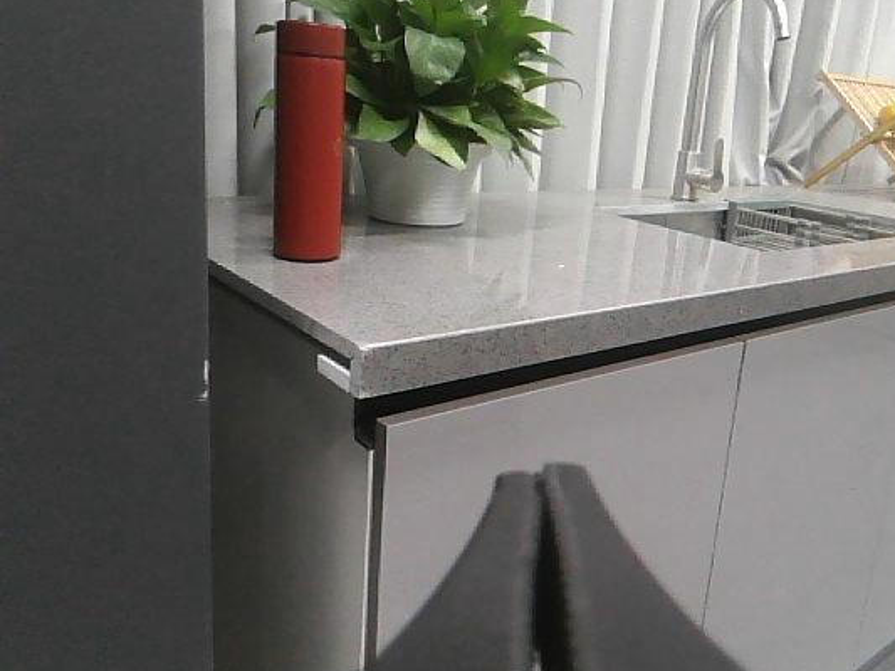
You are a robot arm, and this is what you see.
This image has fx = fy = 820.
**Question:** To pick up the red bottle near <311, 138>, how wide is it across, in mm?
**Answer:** about 64 mm

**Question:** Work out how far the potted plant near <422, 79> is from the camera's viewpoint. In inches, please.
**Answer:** about 36.3 in

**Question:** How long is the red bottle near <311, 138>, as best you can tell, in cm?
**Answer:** about 22.9 cm

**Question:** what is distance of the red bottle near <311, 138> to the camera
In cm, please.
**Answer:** about 79.2 cm

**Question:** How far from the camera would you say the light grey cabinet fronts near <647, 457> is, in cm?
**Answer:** about 86.8 cm

